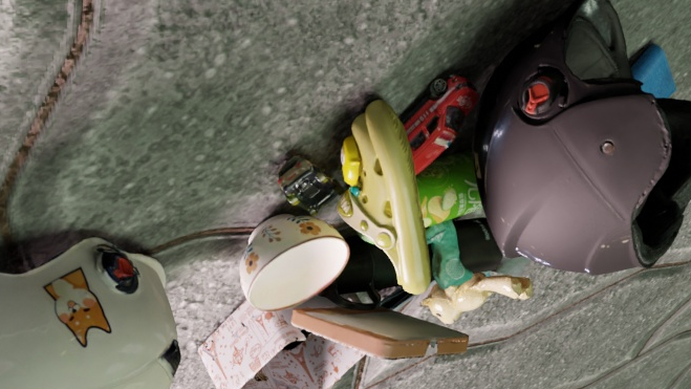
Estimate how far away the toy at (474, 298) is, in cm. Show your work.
Edges: (428, 310), (527, 277)
Real size across the line of sight ≈ 13.9 cm
Size in the image = √((527 - 428)² + (310 - 277)²) = 104 px
Focal length ≈ 960 px
Depth = focal length × real size / size in the image = 960 × 13.9 / 104 = 128.3 cm
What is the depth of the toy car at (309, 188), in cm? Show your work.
Edges: (284, 162), (333, 199)
Real size across the line of sight ≈ 5.9 cm
Size in the image = √((333 - 284)² + (199 - 162)²) = 61 px
Depth = focal length × real size / size in the image = 960 × 5.9 / 61 = 92.9 cm
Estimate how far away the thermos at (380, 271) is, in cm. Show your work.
Edges: (335, 280), (503, 263)
Real size across the line of sight ≈ 19.5 cm
Size in the image = √((503 - 335)² + (280 - 263)²) = 169 px
Depth = focal length × real size / size in the image = 960 × 19.5 / 169 = 110.8 cm
